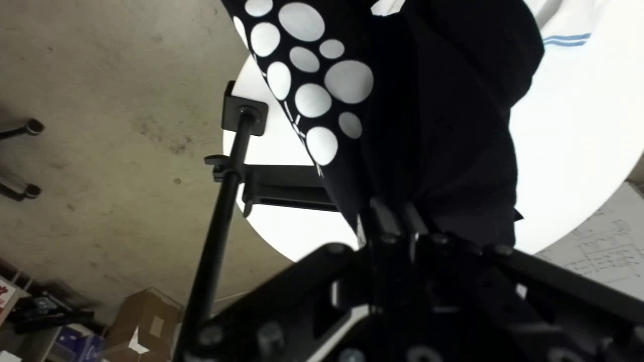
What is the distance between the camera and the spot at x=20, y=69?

1.40 m

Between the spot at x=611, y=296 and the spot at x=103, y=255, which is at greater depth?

The spot at x=103, y=255

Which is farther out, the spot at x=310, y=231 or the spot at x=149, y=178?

The spot at x=149, y=178

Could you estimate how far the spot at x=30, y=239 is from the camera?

2.04 m

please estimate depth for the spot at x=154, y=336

2.25 m

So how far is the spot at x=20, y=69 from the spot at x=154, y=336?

1.61 m

